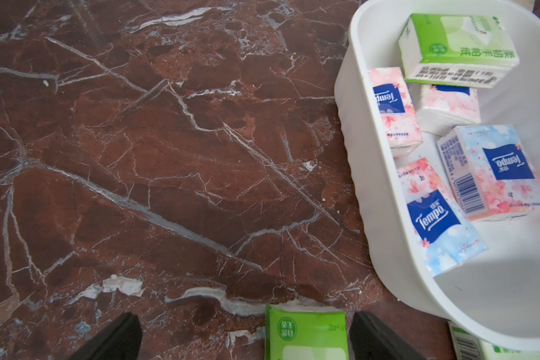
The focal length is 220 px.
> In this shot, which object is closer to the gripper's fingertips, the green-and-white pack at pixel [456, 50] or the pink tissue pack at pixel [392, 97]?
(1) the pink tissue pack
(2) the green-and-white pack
1
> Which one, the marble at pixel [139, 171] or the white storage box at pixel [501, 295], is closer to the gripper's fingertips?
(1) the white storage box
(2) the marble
2
